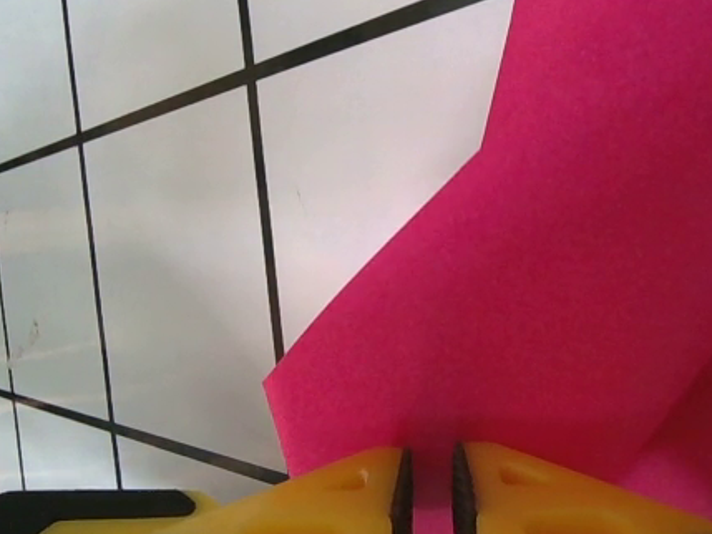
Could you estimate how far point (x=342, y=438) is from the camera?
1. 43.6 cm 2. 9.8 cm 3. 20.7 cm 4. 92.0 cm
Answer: 2. 9.8 cm
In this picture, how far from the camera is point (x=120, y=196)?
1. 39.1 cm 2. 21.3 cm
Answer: 2. 21.3 cm
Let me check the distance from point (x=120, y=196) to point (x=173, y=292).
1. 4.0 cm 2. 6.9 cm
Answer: 1. 4.0 cm
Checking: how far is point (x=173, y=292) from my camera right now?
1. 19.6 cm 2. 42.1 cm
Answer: 1. 19.6 cm
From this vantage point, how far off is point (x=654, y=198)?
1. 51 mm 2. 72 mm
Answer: 2. 72 mm
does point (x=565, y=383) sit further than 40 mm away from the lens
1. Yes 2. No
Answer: 1. Yes
